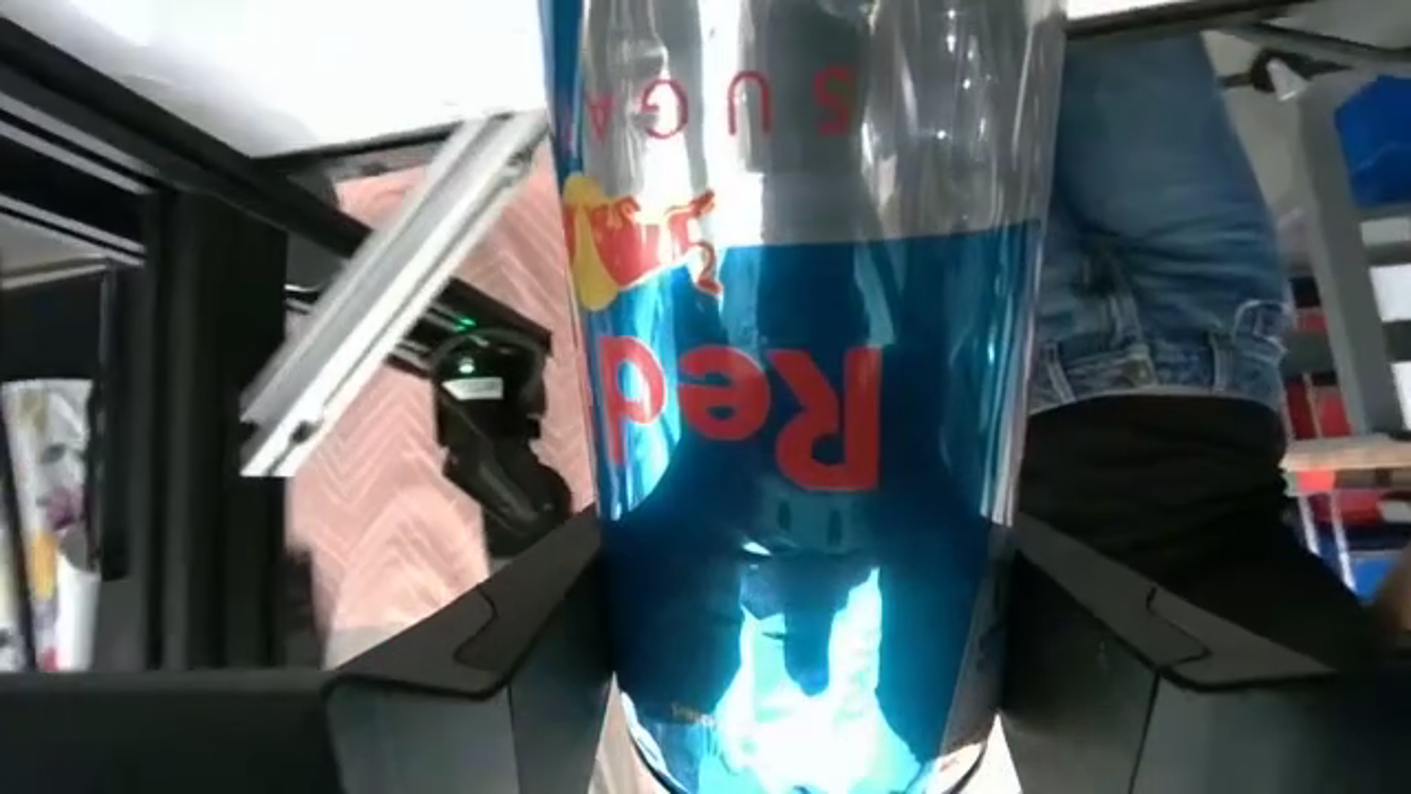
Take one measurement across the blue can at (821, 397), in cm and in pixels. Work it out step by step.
Actual span ≈ 4.3 cm
Edges: (589, 397), (1021, 397)
Span in pixels = 1021 - 589 = 432 px
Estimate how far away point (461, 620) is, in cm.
6.8
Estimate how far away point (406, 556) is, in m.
2.019
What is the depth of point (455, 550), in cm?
197.9
